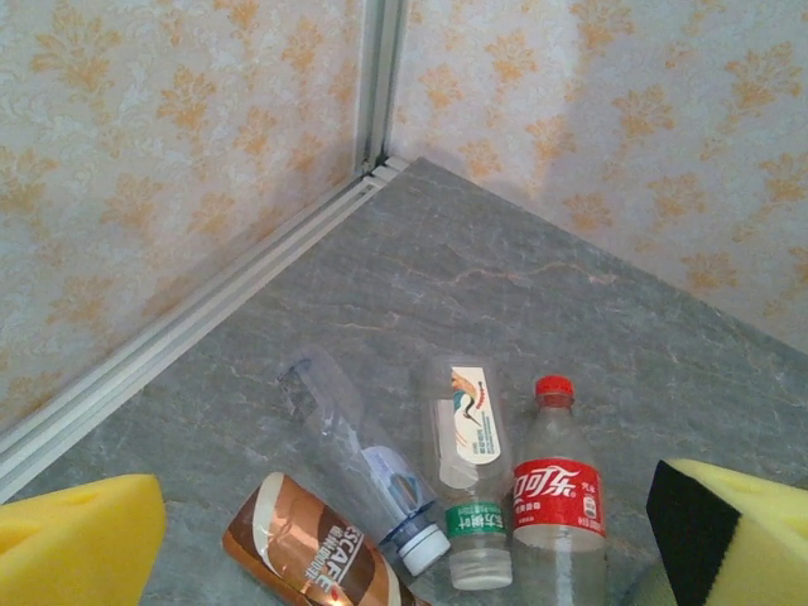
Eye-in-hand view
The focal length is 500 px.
How wide do my fingers need to spread to hold the white cap at (427, 546) (millimeters)? A rough figure will do.
-> 20 millimeters
Which one is closer up, the red cap at (553, 384) or the white cap at (427, 546)?
1: the white cap 2: the red cap
-> 1
Compute the real length of the white cap at (427, 546).
1: 31 millimeters 2: 9 millimeters 3: 16 millimeters
-> 1
